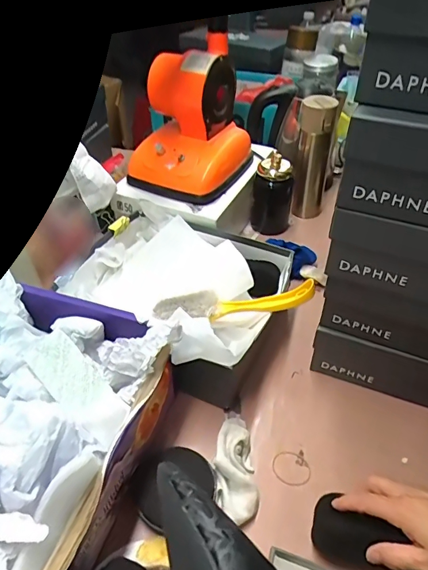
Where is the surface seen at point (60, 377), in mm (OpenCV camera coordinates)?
(-162, 98, 454)

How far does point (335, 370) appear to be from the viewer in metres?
0.617

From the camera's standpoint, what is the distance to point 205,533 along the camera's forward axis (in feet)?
0.708

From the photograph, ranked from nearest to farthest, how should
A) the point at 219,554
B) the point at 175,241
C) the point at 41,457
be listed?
the point at 219,554 < the point at 41,457 < the point at 175,241

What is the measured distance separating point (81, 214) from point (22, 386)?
346 mm

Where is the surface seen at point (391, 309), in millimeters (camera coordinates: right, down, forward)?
(206, 29, 499)

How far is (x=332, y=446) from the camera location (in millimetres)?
557

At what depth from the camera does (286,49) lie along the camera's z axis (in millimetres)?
1088

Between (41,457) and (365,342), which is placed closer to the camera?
(41,457)

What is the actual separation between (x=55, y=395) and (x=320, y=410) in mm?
348

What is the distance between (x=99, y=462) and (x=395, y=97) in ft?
1.392

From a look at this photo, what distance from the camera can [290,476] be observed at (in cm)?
52.8

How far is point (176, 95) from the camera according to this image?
724 mm

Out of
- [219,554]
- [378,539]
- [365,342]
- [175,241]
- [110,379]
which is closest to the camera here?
[219,554]

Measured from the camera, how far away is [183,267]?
771mm

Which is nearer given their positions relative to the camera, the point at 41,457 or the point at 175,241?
the point at 41,457

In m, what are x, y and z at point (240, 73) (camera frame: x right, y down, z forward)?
(0.070, -0.551, 1.122)

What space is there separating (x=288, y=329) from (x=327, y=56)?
776mm

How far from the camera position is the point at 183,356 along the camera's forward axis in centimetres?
51.4

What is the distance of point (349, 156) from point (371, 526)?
0.363m

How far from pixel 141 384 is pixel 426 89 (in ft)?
1.266

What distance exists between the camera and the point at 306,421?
1.909ft

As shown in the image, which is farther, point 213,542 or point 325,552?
point 325,552
